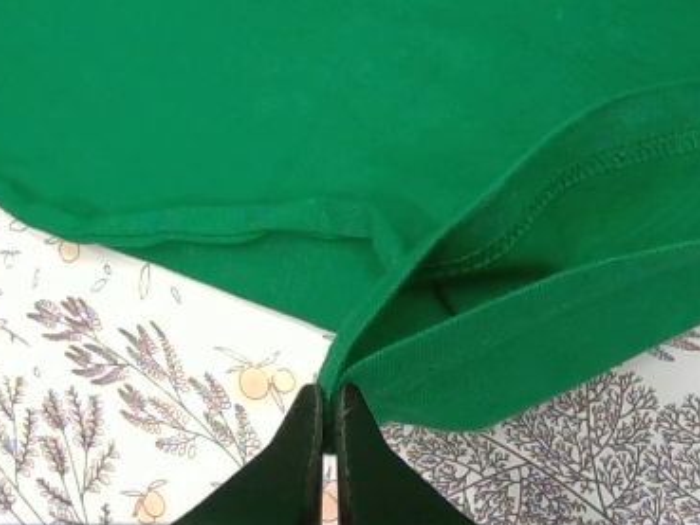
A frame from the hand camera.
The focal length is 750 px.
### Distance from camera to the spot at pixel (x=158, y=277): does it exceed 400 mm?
no

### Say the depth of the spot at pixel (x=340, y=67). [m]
It's 0.247 m away.

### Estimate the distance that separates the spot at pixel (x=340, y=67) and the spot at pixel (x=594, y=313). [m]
Just about 0.114 m.

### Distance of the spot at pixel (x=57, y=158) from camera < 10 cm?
no

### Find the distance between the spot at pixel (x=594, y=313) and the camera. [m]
Depth: 0.195 m.

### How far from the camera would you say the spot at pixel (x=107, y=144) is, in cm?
27.2 cm or so.

